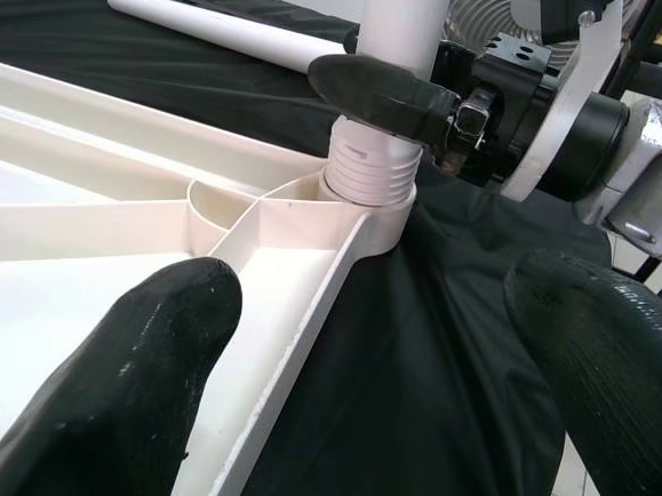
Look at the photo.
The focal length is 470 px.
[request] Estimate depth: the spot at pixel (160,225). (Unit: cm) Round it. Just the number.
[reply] 23
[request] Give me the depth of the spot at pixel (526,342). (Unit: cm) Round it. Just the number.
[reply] 9
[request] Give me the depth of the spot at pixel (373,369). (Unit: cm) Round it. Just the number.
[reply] 20
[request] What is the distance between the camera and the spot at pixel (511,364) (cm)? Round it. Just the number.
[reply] 22
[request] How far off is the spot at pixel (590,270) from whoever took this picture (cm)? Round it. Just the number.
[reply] 8
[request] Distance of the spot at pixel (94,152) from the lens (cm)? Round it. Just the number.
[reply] 26
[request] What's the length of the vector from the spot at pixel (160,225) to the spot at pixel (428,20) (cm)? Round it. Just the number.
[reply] 15
